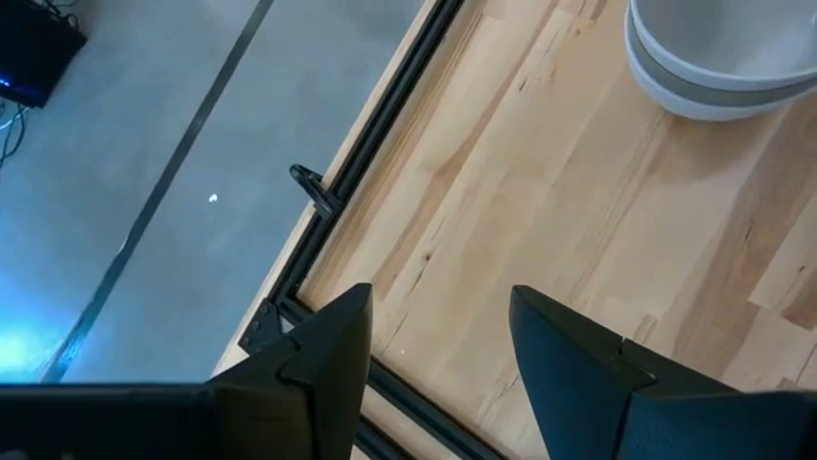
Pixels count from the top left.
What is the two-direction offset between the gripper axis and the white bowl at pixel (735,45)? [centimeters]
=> 24.9 centimeters to the right, 8.5 centimeters up.
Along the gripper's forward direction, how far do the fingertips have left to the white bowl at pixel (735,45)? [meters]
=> 0.264 meters.
